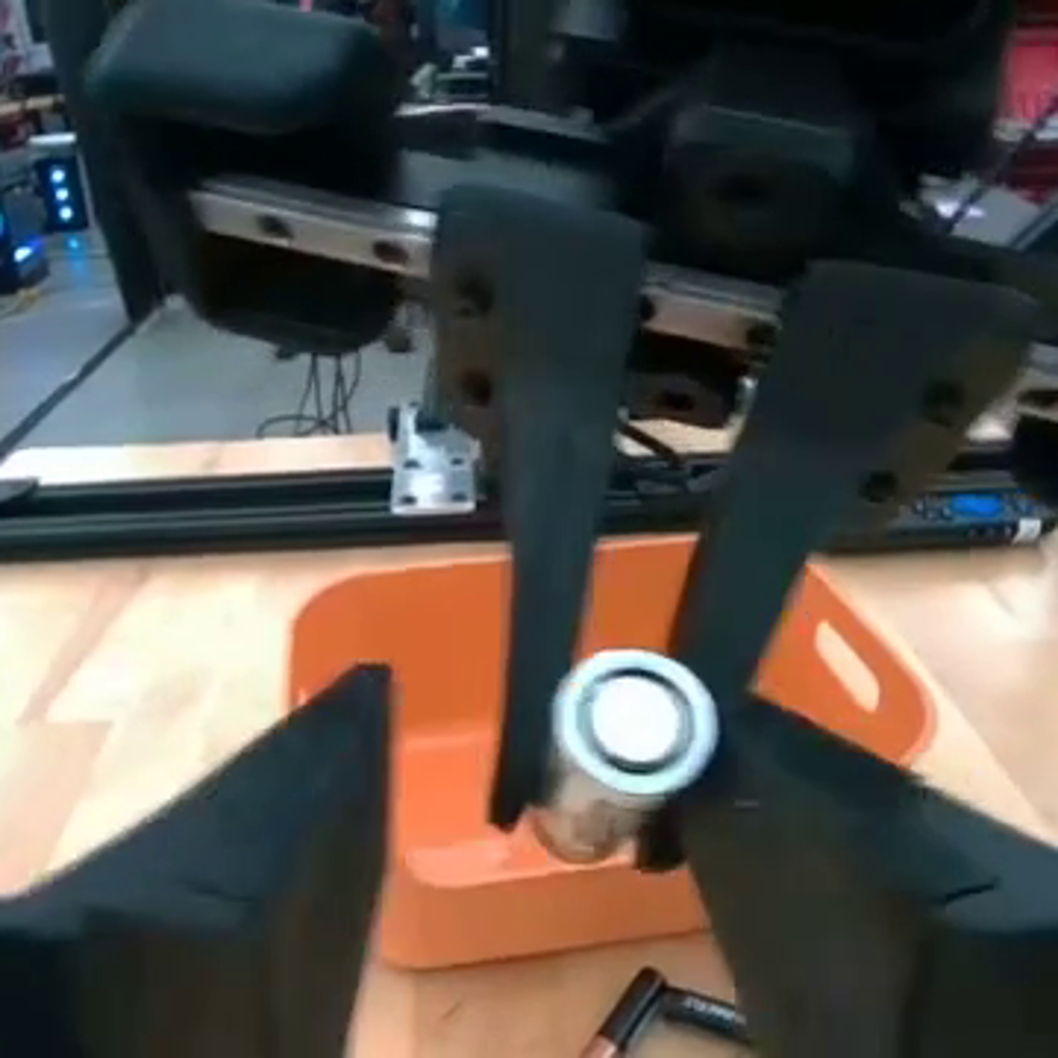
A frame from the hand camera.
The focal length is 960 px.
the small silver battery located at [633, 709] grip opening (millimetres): 16
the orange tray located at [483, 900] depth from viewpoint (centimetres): 28.7
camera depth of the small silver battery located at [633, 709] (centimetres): 10.1
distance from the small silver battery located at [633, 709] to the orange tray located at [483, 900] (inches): 8.2
